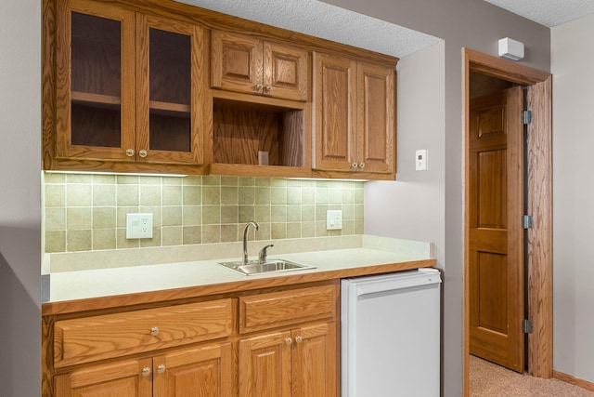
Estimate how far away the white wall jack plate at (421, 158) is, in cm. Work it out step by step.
Endpoints: (421, 149), (421, 170)
Real span ≈ 12.5 cm
Span in pixels = 170 − 149 = 21 px
Focal length ≈ 410 px
Depth = focal length × real span ÷ span in pixels = 410 × 12.5 ÷ 21 = 244.0 cm
